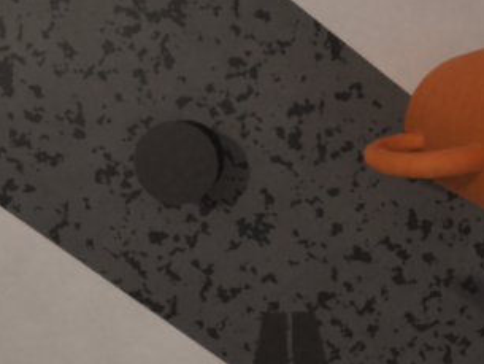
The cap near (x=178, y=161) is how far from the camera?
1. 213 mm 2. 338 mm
1

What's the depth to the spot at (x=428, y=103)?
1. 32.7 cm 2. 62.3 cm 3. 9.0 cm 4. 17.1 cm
4

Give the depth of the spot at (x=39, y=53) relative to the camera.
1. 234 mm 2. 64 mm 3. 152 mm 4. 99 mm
1

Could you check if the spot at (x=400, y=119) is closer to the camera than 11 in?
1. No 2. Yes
2

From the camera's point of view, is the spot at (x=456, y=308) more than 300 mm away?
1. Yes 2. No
2

